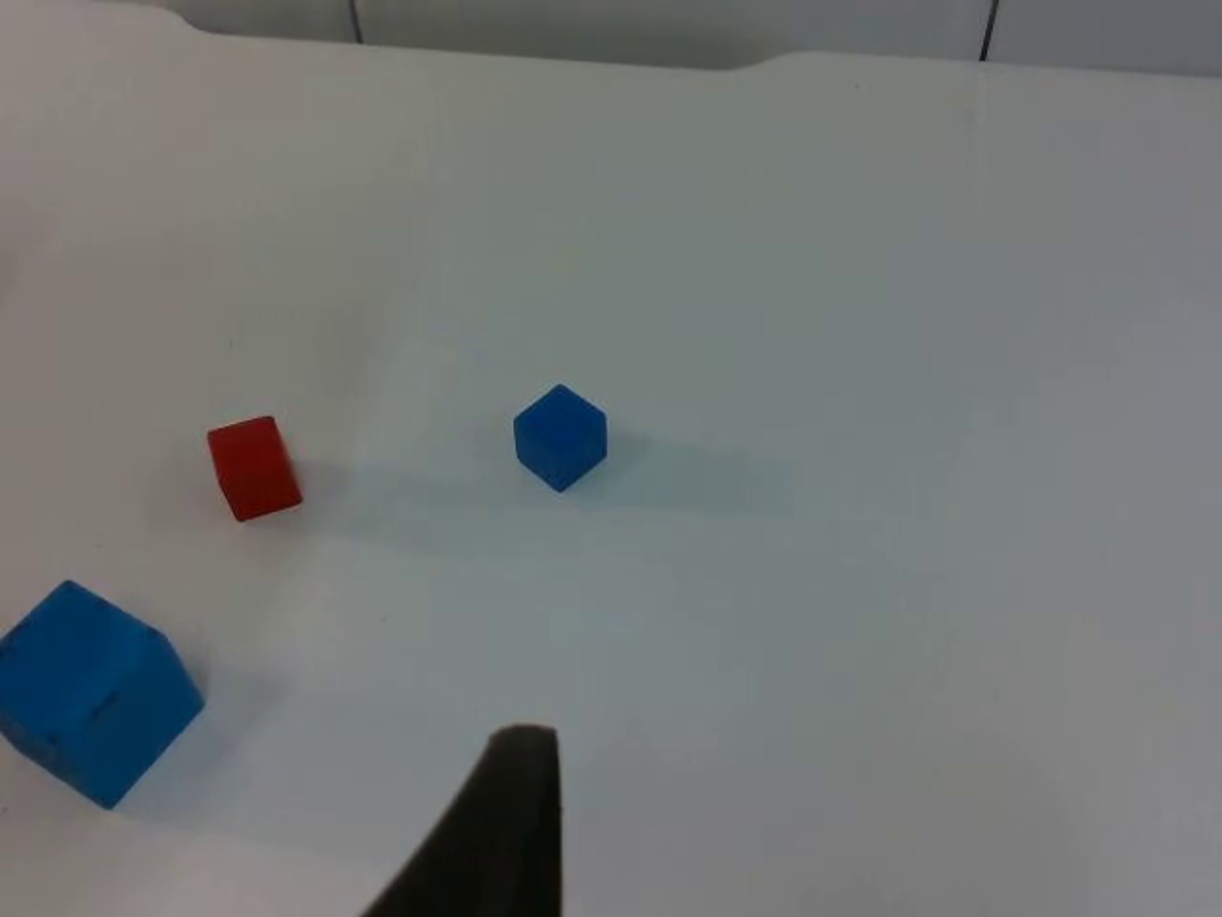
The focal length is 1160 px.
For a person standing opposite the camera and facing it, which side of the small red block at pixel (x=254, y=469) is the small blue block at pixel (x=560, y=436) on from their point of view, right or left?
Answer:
left
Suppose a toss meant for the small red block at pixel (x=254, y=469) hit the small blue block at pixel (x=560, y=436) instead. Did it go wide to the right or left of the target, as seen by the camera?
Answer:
right
